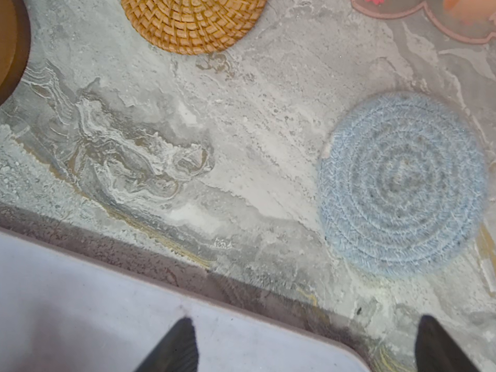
**Question:** Set the gripper width for the grey-blue coaster at (403, 177): how wide is it? Report lengths in inches.
**Answer:** About 4.1 inches.

**Question:** How far away from the viewer does the grey-blue coaster at (403, 177) sit? Report lengths in inches.
**Answer:** About 8.7 inches from the camera.

